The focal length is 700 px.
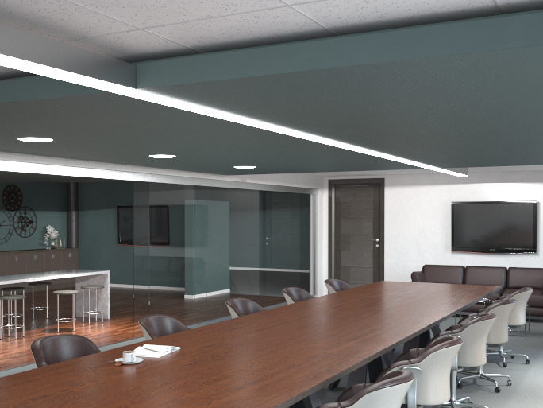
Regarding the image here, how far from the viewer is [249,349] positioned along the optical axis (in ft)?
13.1

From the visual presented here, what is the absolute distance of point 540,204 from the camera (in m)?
11.1

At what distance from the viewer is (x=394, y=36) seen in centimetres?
262

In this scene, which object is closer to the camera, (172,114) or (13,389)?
(13,389)

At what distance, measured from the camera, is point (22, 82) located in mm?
3466

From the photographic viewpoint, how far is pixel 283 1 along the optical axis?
2419 mm

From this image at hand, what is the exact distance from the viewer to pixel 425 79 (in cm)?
296

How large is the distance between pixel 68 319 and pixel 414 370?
6.27m

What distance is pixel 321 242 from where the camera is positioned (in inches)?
496

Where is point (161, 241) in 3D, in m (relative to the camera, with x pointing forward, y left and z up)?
(8.39, 1.32, -0.45)

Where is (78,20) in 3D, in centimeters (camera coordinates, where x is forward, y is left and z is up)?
(263, 72, 68)

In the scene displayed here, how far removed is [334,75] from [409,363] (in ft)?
6.06

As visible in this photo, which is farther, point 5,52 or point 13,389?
point 13,389

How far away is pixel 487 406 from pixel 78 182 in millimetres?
11525

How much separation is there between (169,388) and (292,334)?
157 cm

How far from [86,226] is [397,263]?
22.7ft

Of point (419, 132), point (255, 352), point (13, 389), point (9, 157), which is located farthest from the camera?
point (9, 157)

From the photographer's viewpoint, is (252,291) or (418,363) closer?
(418,363)

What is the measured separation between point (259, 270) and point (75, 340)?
259 inches

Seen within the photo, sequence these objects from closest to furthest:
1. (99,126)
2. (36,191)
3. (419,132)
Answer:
1. (99,126)
2. (419,132)
3. (36,191)

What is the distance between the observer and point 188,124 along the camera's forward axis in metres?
4.34

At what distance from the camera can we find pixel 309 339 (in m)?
4.35

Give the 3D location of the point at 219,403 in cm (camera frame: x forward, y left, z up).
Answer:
(282, 21, -81)
